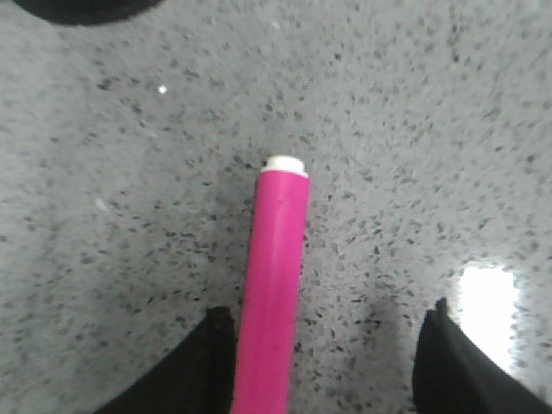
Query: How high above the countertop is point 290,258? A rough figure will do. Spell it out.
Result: Twenty-nine millimetres.
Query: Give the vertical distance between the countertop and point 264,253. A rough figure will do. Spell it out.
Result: Thirty-two millimetres.
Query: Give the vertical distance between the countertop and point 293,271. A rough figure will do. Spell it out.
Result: Twenty-seven millimetres.
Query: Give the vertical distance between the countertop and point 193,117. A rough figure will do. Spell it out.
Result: Zero millimetres.
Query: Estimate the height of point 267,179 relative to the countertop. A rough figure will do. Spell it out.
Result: Thirty-one millimetres.
